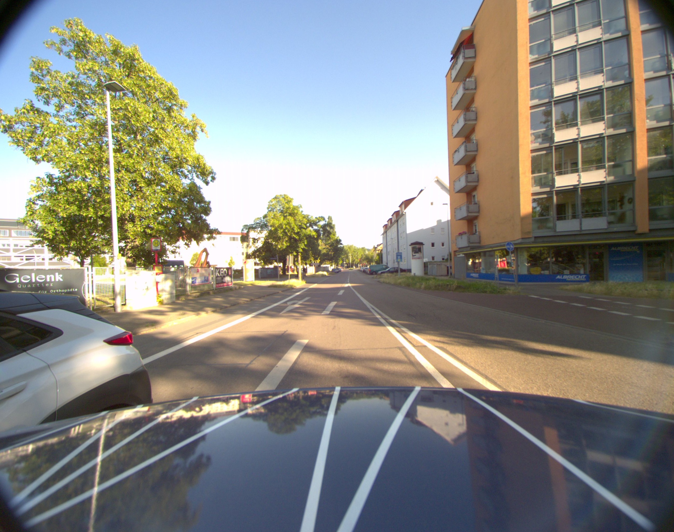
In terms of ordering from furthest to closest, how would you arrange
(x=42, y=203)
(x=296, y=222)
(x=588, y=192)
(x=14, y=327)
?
(x=296, y=222) → (x=588, y=192) → (x=42, y=203) → (x=14, y=327)

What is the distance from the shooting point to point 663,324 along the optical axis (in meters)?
6.55

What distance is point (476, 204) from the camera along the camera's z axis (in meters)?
21.4

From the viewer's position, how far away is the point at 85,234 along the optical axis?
11.8 meters

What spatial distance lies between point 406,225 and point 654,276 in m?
34.8

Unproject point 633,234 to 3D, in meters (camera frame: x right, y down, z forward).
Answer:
(16.70, -1.91, 13.39)

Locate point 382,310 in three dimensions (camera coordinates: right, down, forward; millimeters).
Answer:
(1731, 1636, 9237)

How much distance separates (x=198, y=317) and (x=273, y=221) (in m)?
16.0

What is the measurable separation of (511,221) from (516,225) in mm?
776

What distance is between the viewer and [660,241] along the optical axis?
42.7ft

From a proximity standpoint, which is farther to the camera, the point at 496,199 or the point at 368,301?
the point at 496,199

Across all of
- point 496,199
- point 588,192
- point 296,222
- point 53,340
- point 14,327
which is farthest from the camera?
point 296,222

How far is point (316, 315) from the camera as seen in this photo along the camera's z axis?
8747 millimetres

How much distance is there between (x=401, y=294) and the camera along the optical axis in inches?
577

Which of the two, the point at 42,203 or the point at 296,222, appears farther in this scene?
the point at 296,222

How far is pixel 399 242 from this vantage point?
2252 inches

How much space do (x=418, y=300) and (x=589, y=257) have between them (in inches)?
623

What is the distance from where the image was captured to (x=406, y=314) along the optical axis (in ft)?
27.4

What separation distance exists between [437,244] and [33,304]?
49432 millimetres

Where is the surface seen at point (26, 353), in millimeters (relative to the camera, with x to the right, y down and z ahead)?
(-1783, 484, 1351)

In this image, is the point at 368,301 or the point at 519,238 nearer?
the point at 368,301

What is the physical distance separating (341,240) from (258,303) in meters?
54.1

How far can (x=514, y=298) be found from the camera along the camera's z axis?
37.4ft
